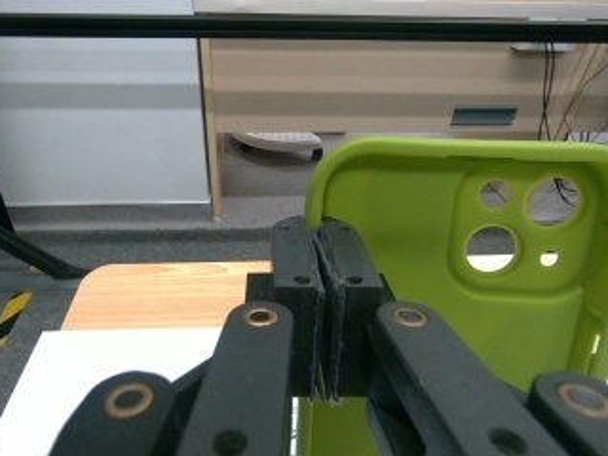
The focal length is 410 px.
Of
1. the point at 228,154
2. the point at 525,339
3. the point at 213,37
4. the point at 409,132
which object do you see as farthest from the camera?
the point at 228,154

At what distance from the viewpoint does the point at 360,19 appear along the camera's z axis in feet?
2.843

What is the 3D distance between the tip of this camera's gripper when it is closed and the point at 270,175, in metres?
1.645

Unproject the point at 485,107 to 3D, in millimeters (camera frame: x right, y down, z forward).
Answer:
(579, -389, 1374)

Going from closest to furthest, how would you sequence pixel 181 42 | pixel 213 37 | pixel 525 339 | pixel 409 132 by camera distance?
pixel 525 339 < pixel 213 37 < pixel 181 42 < pixel 409 132

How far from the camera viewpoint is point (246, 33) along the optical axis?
0.839 meters

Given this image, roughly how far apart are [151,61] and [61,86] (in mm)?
267

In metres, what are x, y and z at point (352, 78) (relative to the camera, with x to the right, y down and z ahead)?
(0.143, -0.452, 1.259)

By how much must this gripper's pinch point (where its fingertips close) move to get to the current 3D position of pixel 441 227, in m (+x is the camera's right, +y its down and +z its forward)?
(0.042, -0.007, 0.016)

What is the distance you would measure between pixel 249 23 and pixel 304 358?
2.867 ft

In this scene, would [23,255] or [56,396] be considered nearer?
[56,396]

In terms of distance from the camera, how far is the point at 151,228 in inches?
54.92

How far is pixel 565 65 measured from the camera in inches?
52.04

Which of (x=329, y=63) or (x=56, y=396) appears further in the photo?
(x=329, y=63)

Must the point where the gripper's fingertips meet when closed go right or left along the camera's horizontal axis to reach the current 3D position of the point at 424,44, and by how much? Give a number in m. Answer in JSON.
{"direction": "right", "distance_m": 0.346}

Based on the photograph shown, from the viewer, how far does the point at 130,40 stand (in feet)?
3.509

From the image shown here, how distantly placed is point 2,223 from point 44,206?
23.5 centimetres

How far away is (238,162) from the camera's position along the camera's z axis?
181.2cm

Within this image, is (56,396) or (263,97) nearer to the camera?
(56,396)

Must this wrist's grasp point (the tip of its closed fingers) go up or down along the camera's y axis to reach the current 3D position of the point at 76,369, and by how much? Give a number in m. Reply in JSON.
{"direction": "down", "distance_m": 0.088}

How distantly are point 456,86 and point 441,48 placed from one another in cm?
13.8

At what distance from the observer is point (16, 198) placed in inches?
50.99

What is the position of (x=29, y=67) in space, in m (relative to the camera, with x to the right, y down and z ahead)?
(-0.757, -0.443, 1.065)

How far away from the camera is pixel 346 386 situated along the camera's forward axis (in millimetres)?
83

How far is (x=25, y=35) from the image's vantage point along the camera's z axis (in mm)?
771

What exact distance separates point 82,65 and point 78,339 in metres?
1.061

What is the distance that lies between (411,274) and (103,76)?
122.5 cm
